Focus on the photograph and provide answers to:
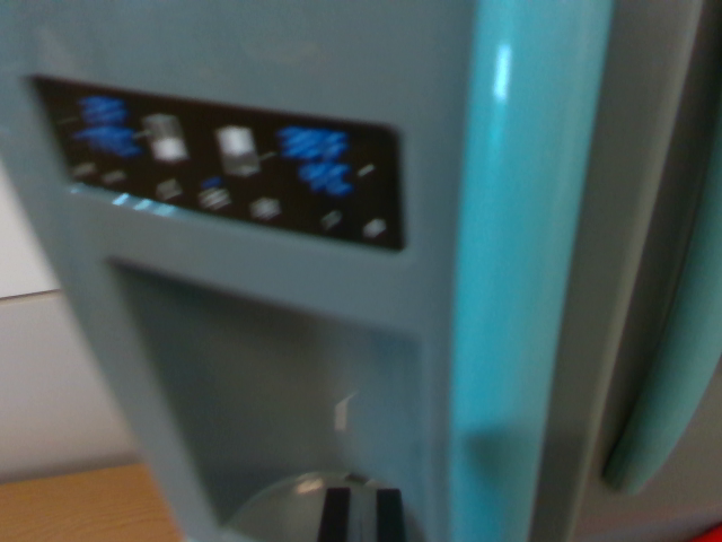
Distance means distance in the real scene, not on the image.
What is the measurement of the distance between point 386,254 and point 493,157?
0.138ft

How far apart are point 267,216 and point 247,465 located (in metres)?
0.158

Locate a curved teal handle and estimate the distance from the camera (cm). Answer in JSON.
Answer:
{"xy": [677, 384], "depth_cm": 23.0}

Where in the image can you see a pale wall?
[34,373]

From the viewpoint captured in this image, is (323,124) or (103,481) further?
(103,481)

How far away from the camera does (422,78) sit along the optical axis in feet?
0.389

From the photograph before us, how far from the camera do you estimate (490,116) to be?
10.7cm

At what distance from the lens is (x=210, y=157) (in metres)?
0.150

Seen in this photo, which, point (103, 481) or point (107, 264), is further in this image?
point (103, 481)

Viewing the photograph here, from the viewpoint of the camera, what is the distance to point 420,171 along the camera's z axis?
12.9 cm

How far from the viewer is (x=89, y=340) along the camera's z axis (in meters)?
0.229

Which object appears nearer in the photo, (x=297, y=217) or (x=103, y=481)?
(x=297, y=217)

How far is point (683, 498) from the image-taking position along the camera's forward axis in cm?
30.6

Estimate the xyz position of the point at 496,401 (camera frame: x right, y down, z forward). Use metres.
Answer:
(0.026, 0.024, 0.137)

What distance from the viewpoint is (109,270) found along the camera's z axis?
0.197 m

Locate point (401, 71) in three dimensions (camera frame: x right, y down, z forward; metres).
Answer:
(0.006, -0.036, 0.120)

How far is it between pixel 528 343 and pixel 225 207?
0.075 m

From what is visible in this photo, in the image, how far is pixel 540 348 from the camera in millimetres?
129

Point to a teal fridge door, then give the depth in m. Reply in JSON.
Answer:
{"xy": [271, 373], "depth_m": 0.256}

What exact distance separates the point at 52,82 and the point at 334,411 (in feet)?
0.524

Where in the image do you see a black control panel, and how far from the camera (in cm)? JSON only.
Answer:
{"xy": [226, 164], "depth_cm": 14.9}

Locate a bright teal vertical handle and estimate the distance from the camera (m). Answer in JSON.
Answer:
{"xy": [513, 260], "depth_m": 0.117}
